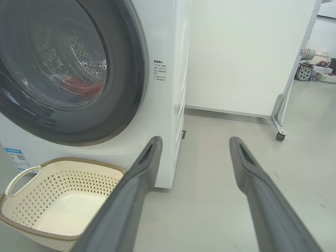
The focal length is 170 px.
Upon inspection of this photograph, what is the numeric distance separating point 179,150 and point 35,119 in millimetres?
536

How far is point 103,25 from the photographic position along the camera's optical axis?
1.137 feet

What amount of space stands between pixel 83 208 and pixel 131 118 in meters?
0.357

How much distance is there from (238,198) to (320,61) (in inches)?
114.77

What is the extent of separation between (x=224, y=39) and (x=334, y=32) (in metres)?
2.638

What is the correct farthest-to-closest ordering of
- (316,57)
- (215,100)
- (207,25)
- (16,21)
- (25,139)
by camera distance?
1. (316,57)
2. (215,100)
3. (207,25)
4. (25,139)
5. (16,21)

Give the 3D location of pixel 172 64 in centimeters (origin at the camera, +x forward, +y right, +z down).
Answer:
(37.2, 1.1, -13.2)

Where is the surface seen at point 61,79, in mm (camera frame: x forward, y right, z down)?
(542, -314, -138)

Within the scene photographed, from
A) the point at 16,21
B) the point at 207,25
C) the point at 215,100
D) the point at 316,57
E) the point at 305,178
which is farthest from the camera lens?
the point at 316,57

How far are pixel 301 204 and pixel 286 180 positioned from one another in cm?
11.0

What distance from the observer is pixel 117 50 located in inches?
14.06

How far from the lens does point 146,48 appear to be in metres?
0.364

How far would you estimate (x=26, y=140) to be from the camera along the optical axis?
1.848ft

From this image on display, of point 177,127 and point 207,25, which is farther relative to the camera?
point 207,25

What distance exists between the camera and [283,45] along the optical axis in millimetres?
775

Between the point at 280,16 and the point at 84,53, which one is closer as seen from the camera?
the point at 84,53

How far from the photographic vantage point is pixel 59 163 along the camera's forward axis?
1.824 feet

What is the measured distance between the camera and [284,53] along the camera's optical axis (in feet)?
2.607

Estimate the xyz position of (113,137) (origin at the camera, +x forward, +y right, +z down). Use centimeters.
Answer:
(45.8, -13.8, 2.9)

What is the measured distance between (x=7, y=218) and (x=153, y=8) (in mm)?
529

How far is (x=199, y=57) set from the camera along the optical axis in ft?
2.961

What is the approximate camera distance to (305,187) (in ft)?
2.072

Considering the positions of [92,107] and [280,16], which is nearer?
[92,107]
